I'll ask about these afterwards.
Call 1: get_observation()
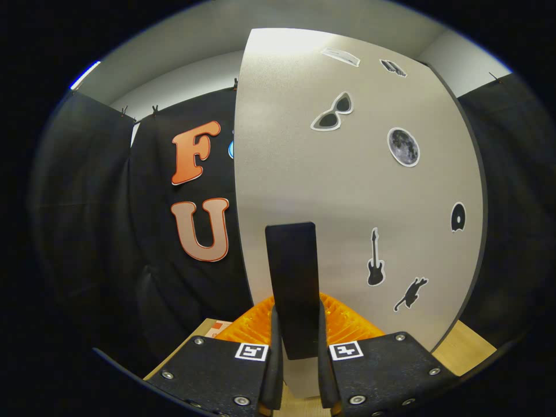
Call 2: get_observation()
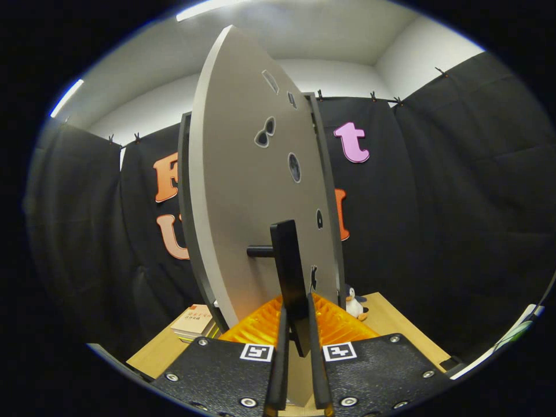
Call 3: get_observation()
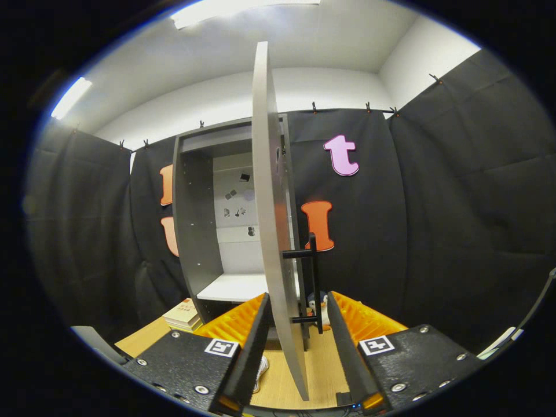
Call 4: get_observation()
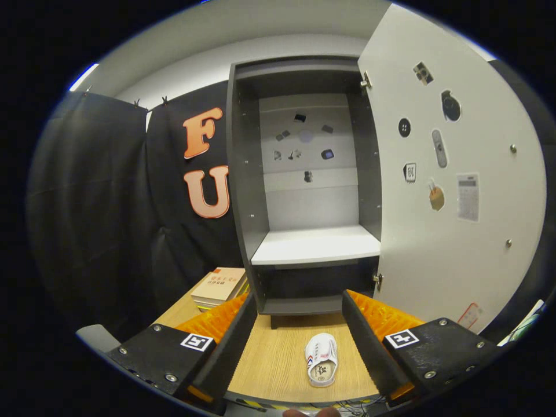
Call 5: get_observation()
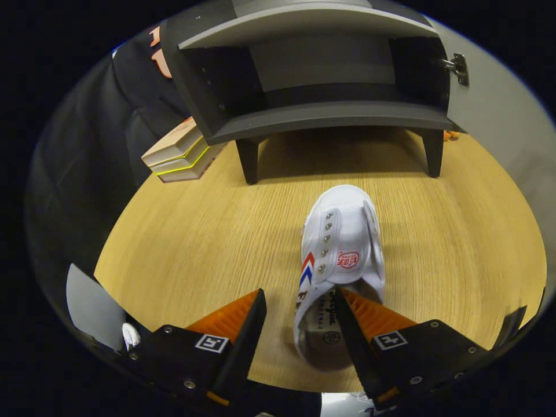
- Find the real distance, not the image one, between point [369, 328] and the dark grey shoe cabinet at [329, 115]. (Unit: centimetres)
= 22.8
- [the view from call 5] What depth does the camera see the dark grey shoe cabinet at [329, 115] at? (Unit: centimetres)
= 18.7
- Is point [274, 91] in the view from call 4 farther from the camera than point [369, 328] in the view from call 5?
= Yes
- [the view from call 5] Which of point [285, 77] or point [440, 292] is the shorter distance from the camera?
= point [440, 292]
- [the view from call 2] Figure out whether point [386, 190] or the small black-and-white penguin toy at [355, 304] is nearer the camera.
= small black-and-white penguin toy at [355, 304]
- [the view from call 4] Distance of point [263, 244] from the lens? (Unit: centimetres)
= 54.4
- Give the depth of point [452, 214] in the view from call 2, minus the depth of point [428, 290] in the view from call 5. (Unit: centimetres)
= 50.4
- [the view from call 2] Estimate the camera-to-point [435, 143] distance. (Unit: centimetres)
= 67.4
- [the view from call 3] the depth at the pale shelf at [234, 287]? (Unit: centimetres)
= 59.0
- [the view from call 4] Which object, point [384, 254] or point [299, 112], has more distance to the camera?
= point [299, 112]
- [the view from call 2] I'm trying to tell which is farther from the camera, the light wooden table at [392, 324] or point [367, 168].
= point [367, 168]
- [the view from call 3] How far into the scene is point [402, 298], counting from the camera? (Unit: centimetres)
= 78.5
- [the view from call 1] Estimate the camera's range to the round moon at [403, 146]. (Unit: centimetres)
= 15.9
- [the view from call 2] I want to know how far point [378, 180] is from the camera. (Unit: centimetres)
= 82.7
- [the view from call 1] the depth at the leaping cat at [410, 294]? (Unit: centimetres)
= 15.9
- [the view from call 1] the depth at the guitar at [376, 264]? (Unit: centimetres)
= 16.2
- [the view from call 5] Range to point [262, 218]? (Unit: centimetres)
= 26.3
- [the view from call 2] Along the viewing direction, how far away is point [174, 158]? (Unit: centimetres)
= 84.5
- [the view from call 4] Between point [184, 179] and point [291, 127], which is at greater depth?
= point [184, 179]
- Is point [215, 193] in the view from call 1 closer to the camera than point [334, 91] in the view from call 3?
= Yes
